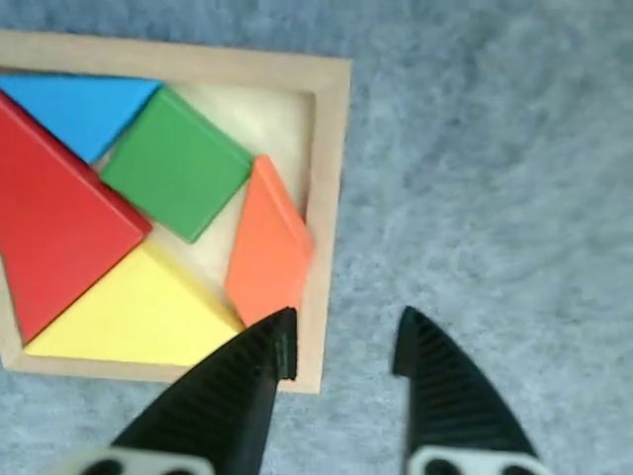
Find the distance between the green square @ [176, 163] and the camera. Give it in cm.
13.5 cm
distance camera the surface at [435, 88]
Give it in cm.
13.5 cm
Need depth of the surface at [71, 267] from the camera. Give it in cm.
14.9 cm
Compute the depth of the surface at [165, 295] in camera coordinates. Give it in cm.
15.3 cm
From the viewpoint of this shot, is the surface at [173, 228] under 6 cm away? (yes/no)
no
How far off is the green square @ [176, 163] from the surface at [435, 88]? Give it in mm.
82 mm
